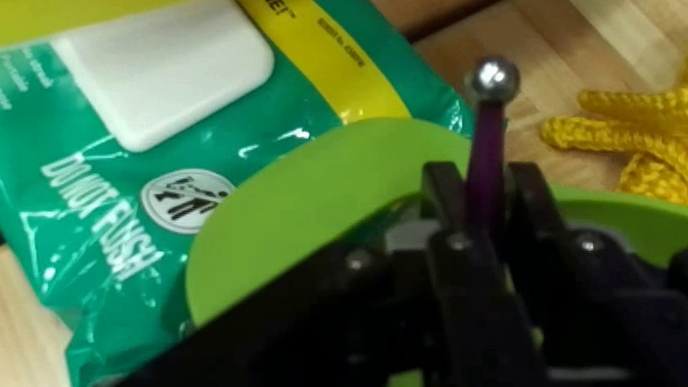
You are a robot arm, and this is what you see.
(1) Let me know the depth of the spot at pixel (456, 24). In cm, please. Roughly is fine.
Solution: 32 centimetres.
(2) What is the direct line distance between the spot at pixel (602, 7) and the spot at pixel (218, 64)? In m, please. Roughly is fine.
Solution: 0.19 metres.
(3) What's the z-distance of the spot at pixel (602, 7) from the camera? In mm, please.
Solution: 329 millimetres.
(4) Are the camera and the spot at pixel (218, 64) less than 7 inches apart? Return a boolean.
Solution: False
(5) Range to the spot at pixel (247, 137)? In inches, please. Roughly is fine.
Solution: 10 inches.
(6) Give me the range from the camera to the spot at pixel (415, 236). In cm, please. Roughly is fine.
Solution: 14 centimetres.
